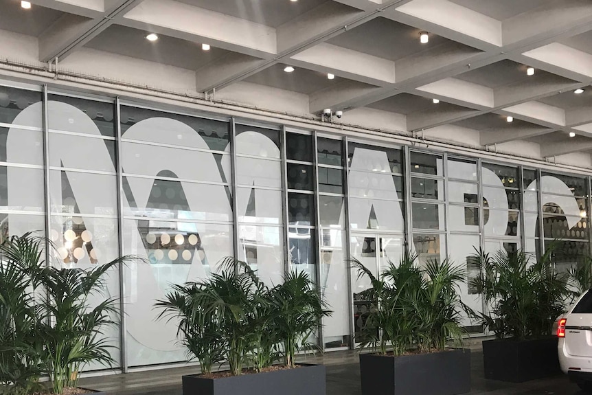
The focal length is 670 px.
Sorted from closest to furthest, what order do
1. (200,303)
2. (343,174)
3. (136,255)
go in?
(200,303) < (136,255) < (343,174)

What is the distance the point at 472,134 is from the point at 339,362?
6.84m

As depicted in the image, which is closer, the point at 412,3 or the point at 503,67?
the point at 412,3

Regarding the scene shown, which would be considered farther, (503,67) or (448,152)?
(448,152)

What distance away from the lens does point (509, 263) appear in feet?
28.6

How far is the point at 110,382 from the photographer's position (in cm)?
879

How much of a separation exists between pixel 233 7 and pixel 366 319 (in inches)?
169

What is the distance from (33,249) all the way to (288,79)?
22.3 ft

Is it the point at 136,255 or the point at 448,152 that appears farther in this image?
the point at 448,152

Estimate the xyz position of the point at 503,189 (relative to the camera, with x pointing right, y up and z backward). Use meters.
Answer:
(5.01, 0.18, -16.16)

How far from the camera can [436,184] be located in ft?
47.7

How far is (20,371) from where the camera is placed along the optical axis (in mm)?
4680

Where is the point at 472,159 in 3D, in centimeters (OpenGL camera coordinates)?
(405, 88, -1540)

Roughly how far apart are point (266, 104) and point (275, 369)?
6394mm

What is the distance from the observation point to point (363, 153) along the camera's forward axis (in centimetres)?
1336

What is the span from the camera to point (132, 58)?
1009 centimetres

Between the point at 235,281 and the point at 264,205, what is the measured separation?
18.2 feet

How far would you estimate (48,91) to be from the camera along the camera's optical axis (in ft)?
30.9

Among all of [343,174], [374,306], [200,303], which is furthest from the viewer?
[343,174]

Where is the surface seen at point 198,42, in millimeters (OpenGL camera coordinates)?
(-1330, 2116, -9172)

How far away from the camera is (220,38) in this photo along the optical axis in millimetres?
8766

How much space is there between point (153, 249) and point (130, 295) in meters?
0.79

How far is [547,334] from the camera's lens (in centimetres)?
862
